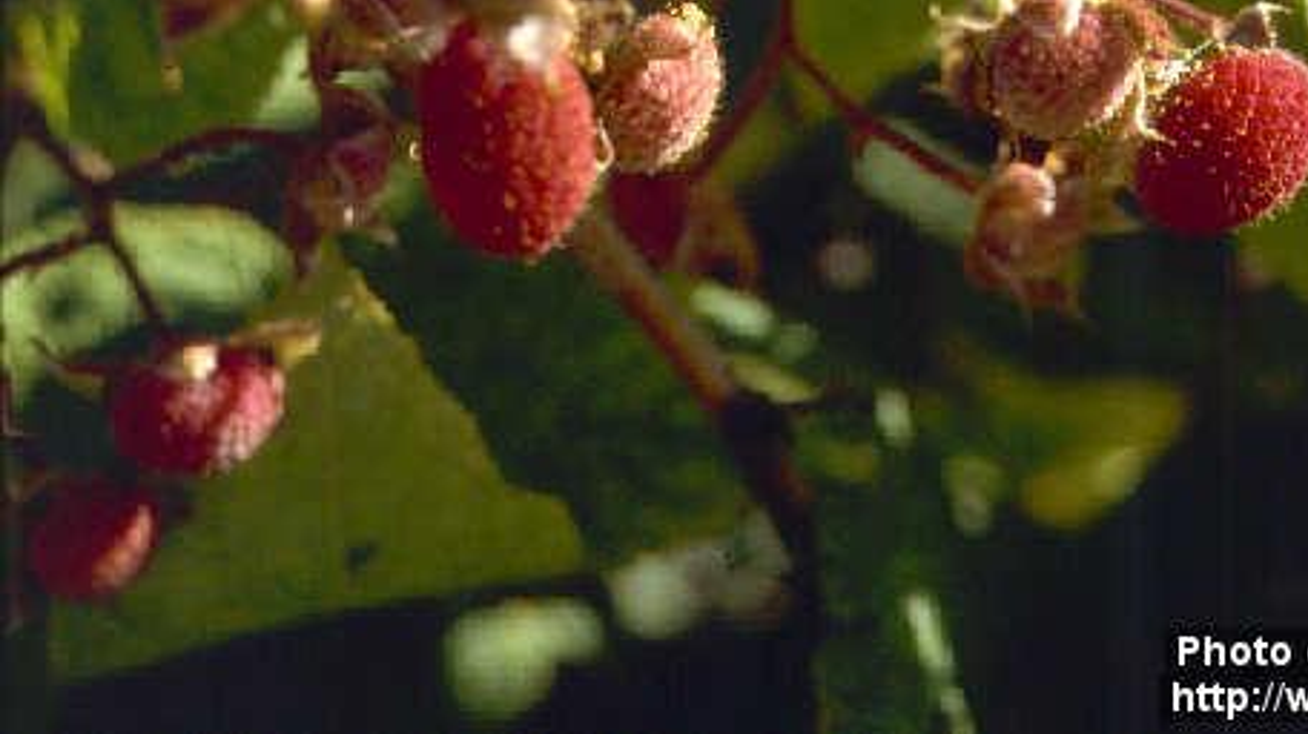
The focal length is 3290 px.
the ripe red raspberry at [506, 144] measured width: 1.1 cm
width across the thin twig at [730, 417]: 0.4 cm
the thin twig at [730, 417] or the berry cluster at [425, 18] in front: the berry cluster
